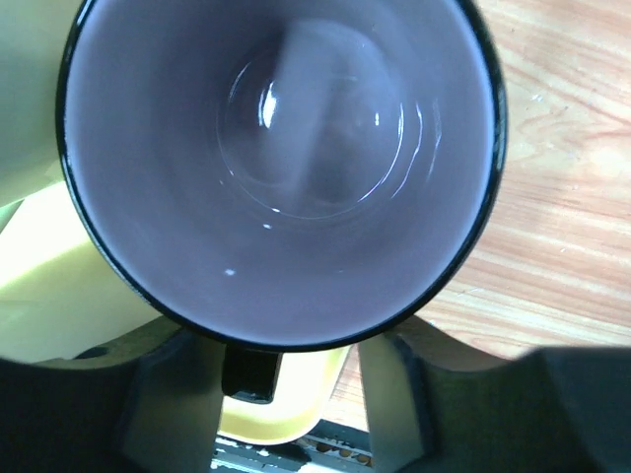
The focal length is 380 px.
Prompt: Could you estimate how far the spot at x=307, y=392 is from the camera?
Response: 202 millimeters

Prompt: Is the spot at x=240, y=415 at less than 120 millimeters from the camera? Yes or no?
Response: no

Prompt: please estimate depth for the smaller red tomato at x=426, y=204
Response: The camera can't see the smaller red tomato from here.

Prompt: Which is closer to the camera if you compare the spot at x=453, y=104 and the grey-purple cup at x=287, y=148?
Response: the spot at x=453, y=104

